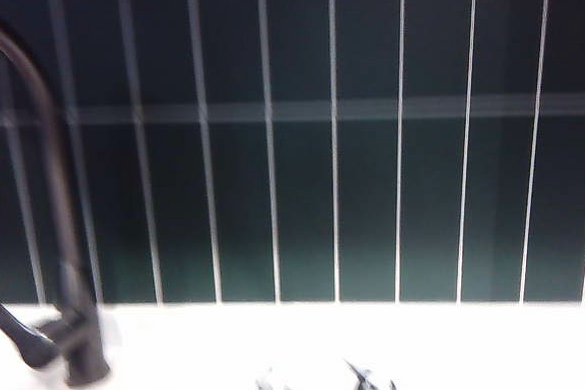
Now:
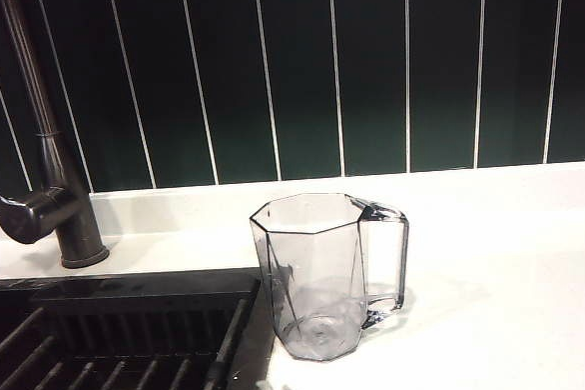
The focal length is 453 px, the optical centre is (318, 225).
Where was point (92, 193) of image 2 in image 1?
[99, 303]
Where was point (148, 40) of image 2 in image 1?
[167, 176]
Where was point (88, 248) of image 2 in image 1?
[93, 369]
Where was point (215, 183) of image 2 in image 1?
[216, 301]
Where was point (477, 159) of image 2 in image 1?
[460, 295]
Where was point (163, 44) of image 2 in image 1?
[181, 180]
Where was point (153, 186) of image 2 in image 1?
[157, 301]
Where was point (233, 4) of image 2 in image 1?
[247, 152]
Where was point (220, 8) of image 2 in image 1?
[235, 154]
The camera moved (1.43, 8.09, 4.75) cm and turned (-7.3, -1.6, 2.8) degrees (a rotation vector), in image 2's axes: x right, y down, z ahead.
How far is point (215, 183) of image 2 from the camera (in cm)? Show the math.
Match in image 1: (216, 301)
Lens distortion: small
Without the rotation = (216, 301) rotated by (7.3, 1.6, -2.8) degrees = (233, 247)
Disparity in y = 247 - 183 = 64 px
Pixels from centre = 247 - 225 = 22 px
Depth = (focal length · move down - pixels from centre · move ahead) / disparity = (453 · 8.09 - 22 · 4.75) / 64 = (3664.77 - 104.5) / 64 = 3560.27 / 64 = 55.6 cm
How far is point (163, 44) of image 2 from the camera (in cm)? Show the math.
Match in image 1: (181, 180)
Lens distortion: small
Without the rotation = (181, 180) rotated by (7.3, 1.6, -2.8) degrees = (189, 128)
Disparity in y = 128 - 44 = 84 px
Pixels from centre = 128 - 225 = -97 px
Depth = (focal length · move down - pixels from centre · move ahead) / disparity = (453 · 8.09 - (-97) · 4.75) / 84 = (3664.77 - (-460.75)) / 84 = 4125.52 / 84 = 49.1 cm
